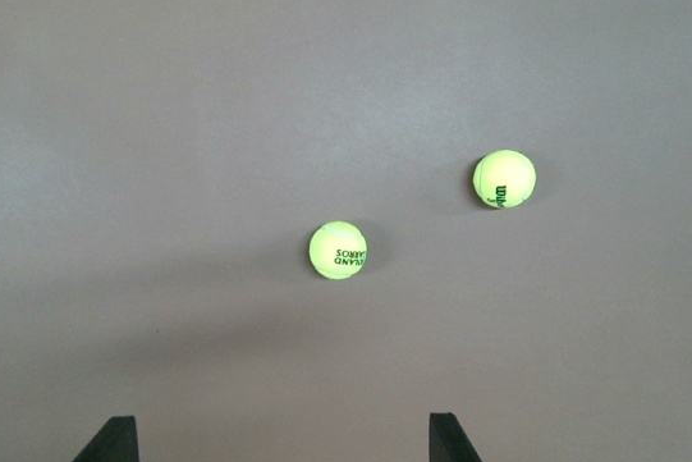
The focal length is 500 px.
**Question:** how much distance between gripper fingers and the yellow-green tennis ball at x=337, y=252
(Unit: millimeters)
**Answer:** 409

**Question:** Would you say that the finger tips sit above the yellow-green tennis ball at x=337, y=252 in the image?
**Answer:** no

